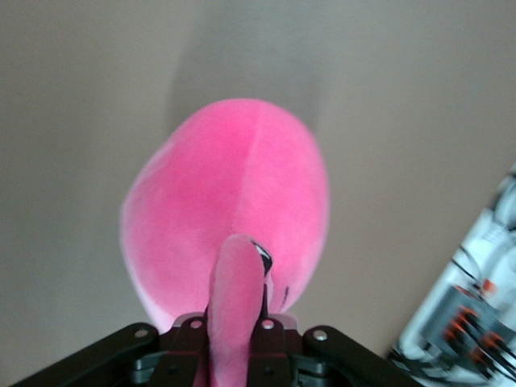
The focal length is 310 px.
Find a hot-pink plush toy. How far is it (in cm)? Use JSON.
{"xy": [234, 189], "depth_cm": 16.4}
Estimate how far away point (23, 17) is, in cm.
29.2
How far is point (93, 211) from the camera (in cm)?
36.2
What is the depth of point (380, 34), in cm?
32.3
